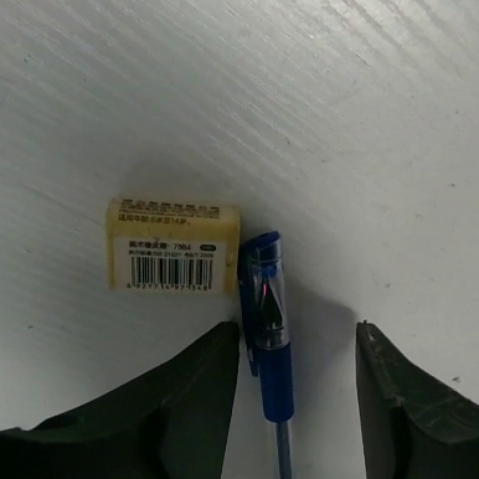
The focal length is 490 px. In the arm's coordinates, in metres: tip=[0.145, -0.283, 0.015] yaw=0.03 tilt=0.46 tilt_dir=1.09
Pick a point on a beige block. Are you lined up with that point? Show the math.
Beige block: at (170, 243)
Where the gripper would land: (291, 323)
Gap right in the picture ≈ -0.032 m
Gap up in the picture ≈ 0.035 m
Picture right, in the arm's axes = (cos(yaw), sin(yaw)) = (cos(0.03), sin(0.03)) = (1.000, 0.030)
Picture up, in the arm's axes = (-sin(yaw), cos(yaw)) = (-0.030, 1.000)
Move = gap right * picture right + gap up * picture up = -0.032 * (1.000, 0.030) + 0.035 * (-0.030, 1.000) = (-0.033, 0.034) m
Target = tip + move = (0.145, -0.283) + (-0.033, 0.034) = (0.112, -0.249) m
Length of the move = sqrt((-0.033)^2 + 0.034^2) = 0.047 m
Lined up (within 0.02 m)? 0.047 >= 0.02, so no
